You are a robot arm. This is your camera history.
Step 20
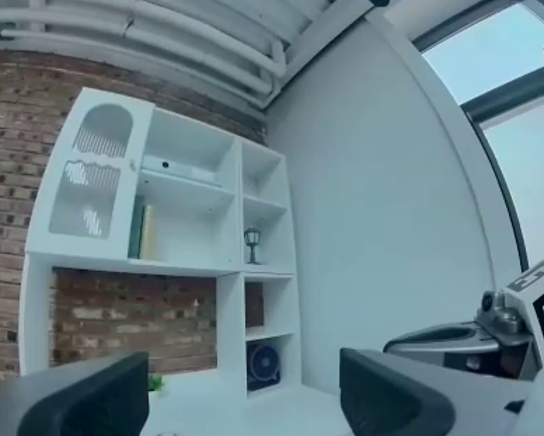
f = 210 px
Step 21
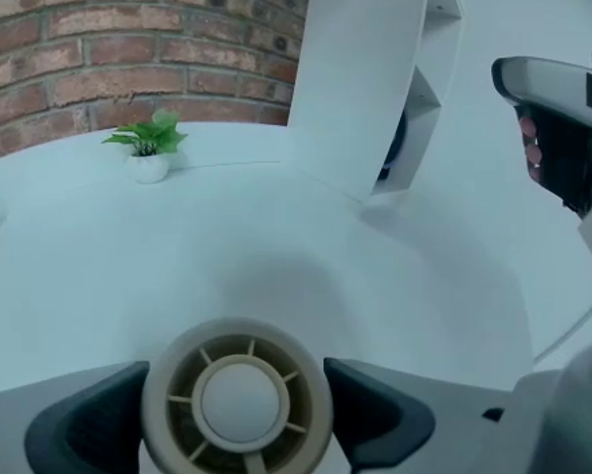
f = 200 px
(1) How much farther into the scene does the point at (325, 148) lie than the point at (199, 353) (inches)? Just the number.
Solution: 13.7
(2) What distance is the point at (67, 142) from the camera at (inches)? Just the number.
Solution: 6.7
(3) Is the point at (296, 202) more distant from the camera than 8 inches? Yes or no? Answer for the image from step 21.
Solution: Yes
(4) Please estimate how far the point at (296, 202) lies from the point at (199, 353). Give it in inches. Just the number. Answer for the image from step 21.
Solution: 11.2
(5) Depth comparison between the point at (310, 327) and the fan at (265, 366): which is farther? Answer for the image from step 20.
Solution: point at (310, 327)
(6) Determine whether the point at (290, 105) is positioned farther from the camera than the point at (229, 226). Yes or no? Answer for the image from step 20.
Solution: Yes
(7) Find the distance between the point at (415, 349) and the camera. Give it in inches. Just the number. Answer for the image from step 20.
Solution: 5.9
